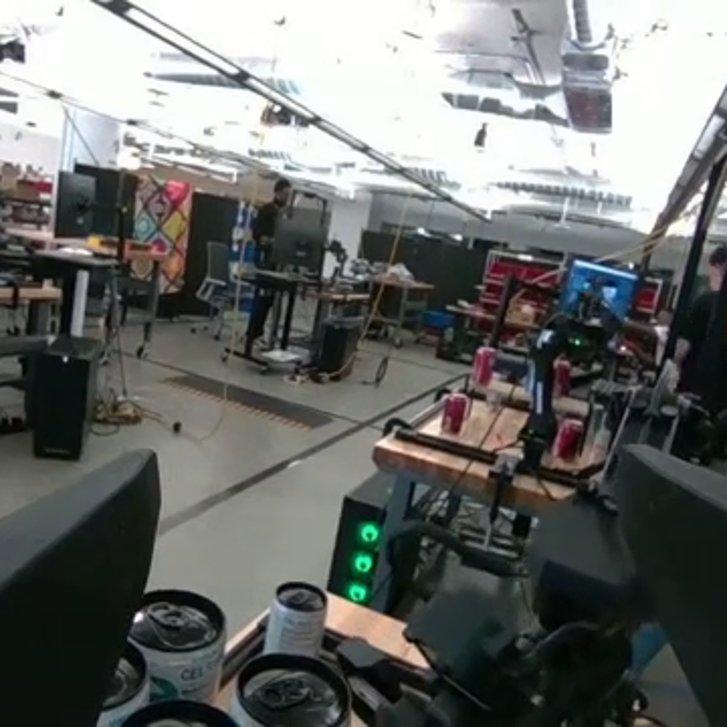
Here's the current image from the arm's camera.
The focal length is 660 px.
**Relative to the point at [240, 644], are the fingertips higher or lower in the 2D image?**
The fingertips are higher in the 2D image.

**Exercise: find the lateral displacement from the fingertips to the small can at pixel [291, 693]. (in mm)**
Something like 26 millimetres to the left.

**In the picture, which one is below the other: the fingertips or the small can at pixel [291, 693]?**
In the picture, the small can at pixel [291, 693] is below the fingertips.

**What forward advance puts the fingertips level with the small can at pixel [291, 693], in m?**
0.14 metres along the approach axis.

